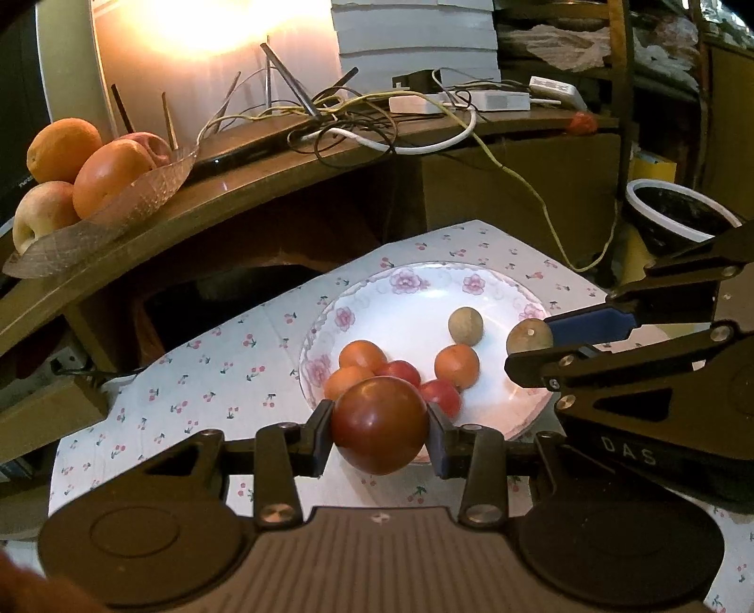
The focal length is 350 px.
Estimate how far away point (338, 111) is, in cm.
39.9
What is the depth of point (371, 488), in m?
0.20
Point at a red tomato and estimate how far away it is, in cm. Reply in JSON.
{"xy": [441, 392], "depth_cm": 20.3}
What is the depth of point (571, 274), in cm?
30.6
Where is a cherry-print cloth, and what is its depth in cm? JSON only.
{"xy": [234, 379], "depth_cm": 27.7}
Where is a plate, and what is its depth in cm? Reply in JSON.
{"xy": [401, 309], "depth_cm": 29.0}
